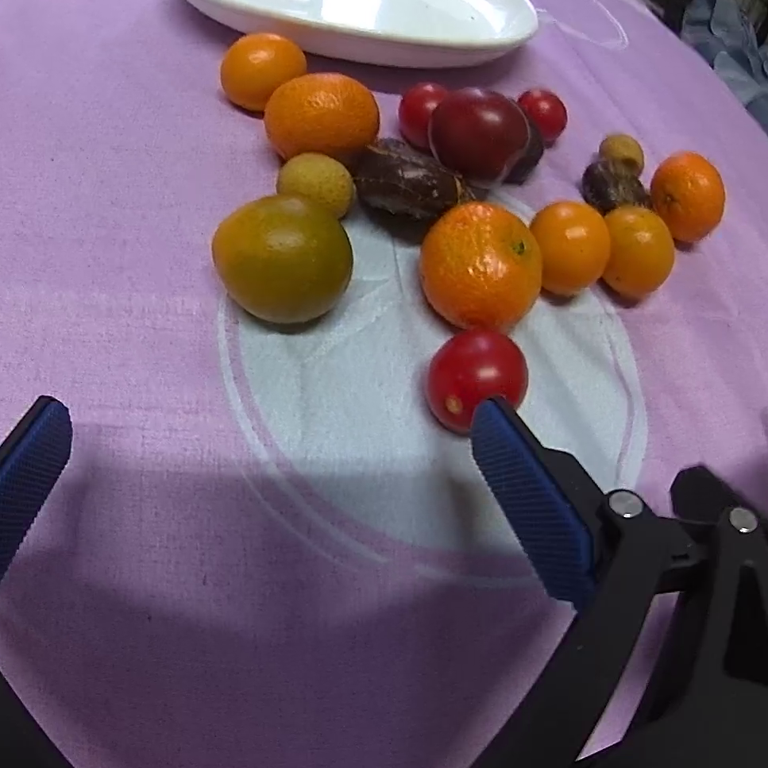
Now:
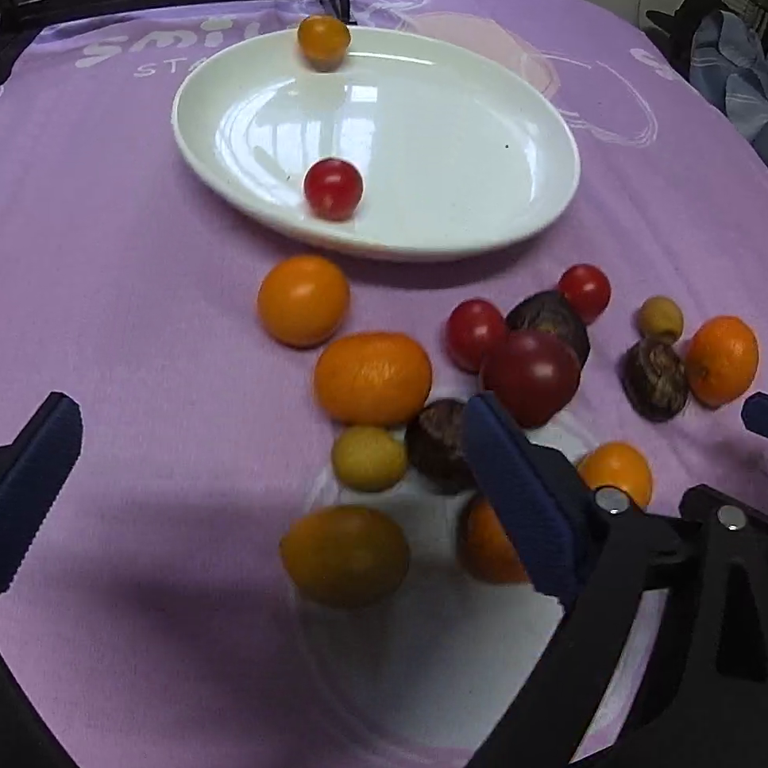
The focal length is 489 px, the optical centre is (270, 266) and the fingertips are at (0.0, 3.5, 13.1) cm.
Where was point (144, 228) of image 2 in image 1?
[126, 40]
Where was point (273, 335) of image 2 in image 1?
[234, 110]
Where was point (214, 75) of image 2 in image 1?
out of view
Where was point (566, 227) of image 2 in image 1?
[528, 80]
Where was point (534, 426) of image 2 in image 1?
[487, 179]
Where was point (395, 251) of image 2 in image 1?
[356, 40]
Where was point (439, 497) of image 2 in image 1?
[389, 243]
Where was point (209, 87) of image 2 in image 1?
out of view
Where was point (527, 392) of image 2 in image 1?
[475, 136]
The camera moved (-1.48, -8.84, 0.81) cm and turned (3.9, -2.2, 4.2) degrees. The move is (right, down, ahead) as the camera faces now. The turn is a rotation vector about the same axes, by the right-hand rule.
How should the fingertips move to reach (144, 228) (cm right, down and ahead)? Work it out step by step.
Same point in image 1: (126, 40)
Lens distortion: too large to triangulate
Estimated depth ~ 26.2 cm
Right of the camera ~ -6.9 cm
Down from the camera ~ -2.1 cm
From the fingertips = (right, down, depth) - fingertips = (-6.9, -2.1, 26.2) - (0.0, 3.5, 13.1) = (-6.9, -5.6, 13.1) cm
Would the fingertips close on that exact spot? no
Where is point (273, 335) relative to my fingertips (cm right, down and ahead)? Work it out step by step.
Same point in image 1: (234, 110)
Lens distortion: small
With the camera's turn undone = (234, 110) rotated by (-3.9, 2.2, -4.2) degrees = (243, 149)
Shift in y = 149 - 335 = -186 px
Pixels from centre = 149 - 266 = -117 px
Depth = (focal length * move down - pixels from centre * move ahead) / shift = (489 * (-8.84) - (-117) * 0.81) / (-186) = (-4322.76 - (-94.77)) / (-186) = -4227.99 / (-186) = 22.7 cm
Right of the camera = (x - centre x) * depth / focal length = (273 - 270) * 22.7 / 489 = 0.1 cm
Down from the camera = (y - centre y) * depth / focal length = (335 - 266) * 22.7 / 489 = 3.2 cm
From the fingertips = (right, down, depth) - fingertips = (0.1, 3.2, 22.7) - (0.0, 3.5, 13.1) = (0.1, -0.3, 9.6) cm
Would the fingertips close on that exact spot? no
